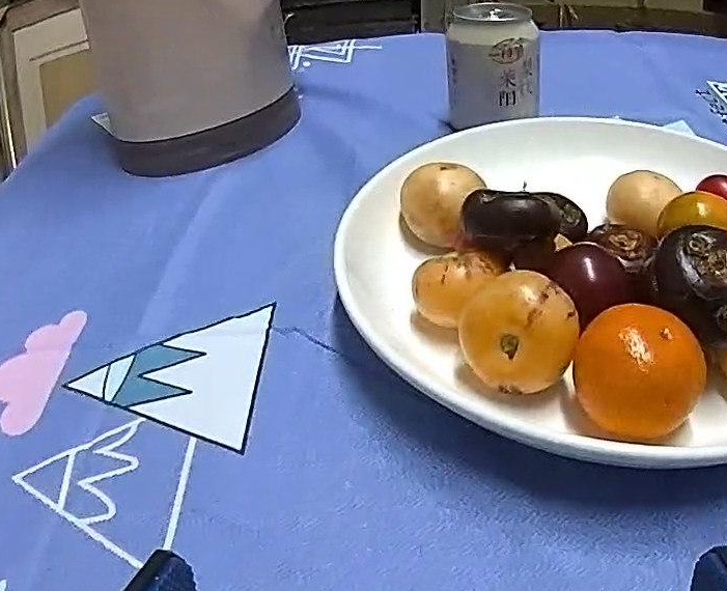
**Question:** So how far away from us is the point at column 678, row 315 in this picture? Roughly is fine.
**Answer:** 8 in.

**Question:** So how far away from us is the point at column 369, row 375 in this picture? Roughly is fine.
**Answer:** 11 in.

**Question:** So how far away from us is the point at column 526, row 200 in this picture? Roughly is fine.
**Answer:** 10 in.

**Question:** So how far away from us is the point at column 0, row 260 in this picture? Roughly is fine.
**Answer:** 16 in.

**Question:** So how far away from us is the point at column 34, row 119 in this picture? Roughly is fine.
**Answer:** 54 in.

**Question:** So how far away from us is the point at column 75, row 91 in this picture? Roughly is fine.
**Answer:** 53 in.

